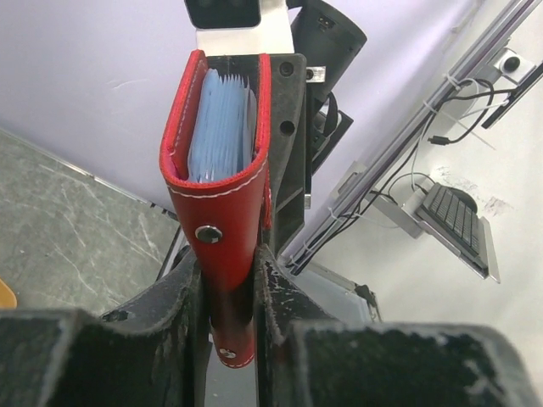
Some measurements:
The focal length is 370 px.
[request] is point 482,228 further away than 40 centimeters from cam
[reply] yes
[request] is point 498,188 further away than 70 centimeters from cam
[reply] yes
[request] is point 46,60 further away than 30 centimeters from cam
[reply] yes
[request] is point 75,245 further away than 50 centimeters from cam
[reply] yes
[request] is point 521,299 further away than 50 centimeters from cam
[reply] yes
